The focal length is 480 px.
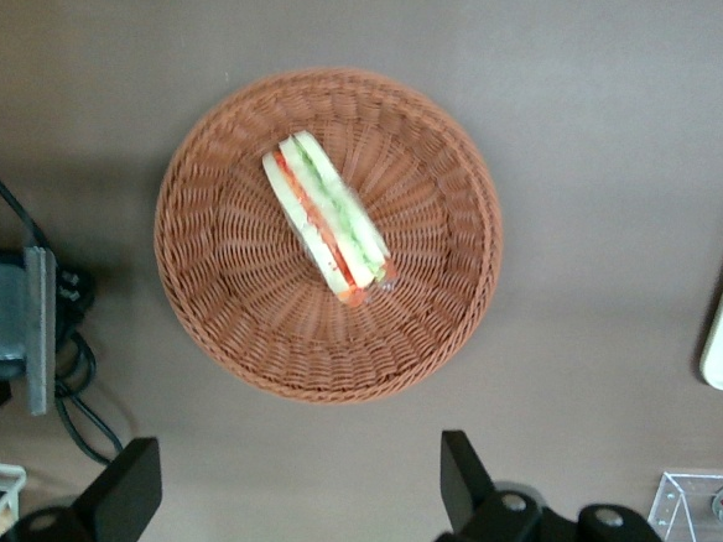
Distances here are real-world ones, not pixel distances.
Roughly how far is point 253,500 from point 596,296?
0.444 m

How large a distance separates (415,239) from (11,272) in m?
0.342

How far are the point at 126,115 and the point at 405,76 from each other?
246 millimetres

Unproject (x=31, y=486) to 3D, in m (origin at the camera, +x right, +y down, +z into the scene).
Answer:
(-0.374, 0.245, 0.548)

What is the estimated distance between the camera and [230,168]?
1.389 feet

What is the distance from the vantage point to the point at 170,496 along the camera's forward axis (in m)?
0.554

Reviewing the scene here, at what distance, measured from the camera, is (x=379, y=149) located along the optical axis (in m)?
0.421

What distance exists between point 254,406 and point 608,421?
39.4cm

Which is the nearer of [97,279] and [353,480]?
[97,279]

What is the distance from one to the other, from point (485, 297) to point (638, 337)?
20.5 centimetres

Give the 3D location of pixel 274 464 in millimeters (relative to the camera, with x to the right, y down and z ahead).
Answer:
(-99, 219, 542)

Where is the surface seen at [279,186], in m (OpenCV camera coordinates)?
(-0.065, -0.067, 0.382)

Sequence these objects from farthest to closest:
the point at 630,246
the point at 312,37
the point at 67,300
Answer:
1. the point at 630,246
2. the point at 67,300
3. the point at 312,37

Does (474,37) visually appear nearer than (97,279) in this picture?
Yes

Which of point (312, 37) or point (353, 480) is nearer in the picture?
point (312, 37)

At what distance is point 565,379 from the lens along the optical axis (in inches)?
20.19

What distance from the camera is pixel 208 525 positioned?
1.865 ft

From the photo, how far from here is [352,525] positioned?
57.1 centimetres

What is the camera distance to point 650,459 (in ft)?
1.796

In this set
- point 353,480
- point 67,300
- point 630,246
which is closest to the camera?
point 67,300

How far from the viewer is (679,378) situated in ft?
1.688

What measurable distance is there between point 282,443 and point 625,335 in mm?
387

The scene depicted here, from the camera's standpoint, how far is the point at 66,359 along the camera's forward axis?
49.1cm
